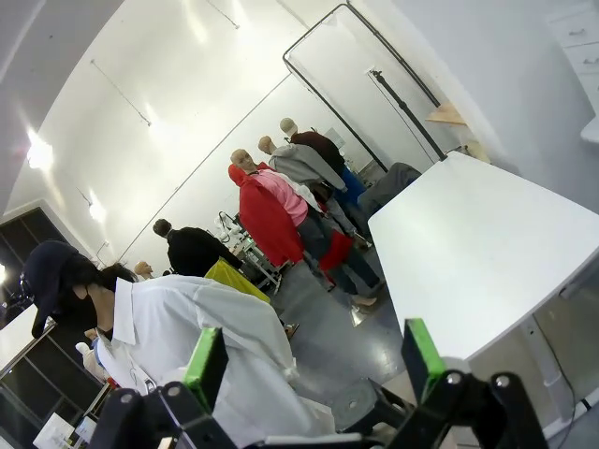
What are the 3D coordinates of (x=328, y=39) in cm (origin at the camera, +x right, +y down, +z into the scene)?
(32.1, -218.5, 340.2)

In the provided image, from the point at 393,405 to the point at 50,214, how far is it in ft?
21.70

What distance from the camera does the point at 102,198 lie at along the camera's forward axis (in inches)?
197.21

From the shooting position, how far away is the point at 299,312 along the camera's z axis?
3619mm

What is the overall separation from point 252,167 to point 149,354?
209.8cm

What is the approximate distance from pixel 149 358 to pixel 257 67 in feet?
14.53

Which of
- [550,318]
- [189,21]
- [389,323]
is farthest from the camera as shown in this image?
[189,21]

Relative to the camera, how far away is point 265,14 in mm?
4020

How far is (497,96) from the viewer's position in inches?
43.14

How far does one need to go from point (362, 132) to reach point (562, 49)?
9.162ft

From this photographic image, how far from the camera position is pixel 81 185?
4.94 meters

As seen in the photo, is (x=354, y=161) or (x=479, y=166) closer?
(x=479, y=166)

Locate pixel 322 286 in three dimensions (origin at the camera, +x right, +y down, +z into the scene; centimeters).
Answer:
(25.1, 61.1, 371.2)

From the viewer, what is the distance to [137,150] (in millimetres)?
4724

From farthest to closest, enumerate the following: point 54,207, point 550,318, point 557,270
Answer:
1. point 54,207
2. point 550,318
3. point 557,270

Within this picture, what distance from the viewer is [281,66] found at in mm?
4300

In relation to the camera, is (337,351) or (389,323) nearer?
(389,323)

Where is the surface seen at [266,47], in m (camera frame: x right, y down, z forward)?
(-0.467, -2.570, 4.201)

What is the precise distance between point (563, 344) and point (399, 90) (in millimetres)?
3201

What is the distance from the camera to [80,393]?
5.24 meters

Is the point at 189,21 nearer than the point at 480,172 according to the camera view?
No

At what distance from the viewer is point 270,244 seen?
97.66 inches

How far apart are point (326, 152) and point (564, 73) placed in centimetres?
266.6
